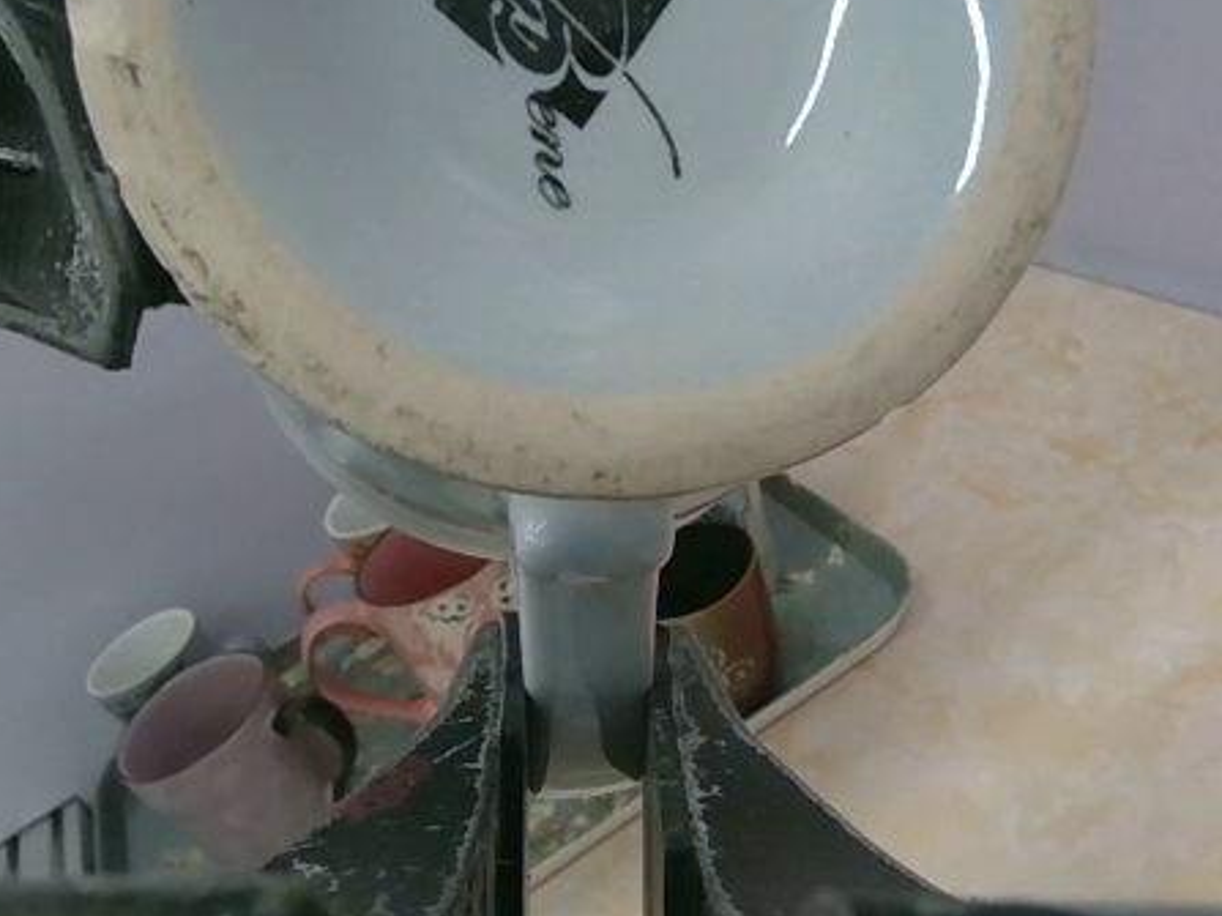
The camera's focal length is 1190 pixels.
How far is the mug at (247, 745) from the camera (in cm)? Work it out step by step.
Physical size: about 8.2 cm
Edges: (180, 826), (287, 698)
Apparent size = sqrt((287 - 180)^2 + (826 - 698)^2) = 167 px
Depth = focal length * physical size / apparent size = 1190 * 8.2 / 167 = 58.4 cm
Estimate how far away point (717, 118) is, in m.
0.091
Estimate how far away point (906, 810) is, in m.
0.498
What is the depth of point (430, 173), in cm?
8.8
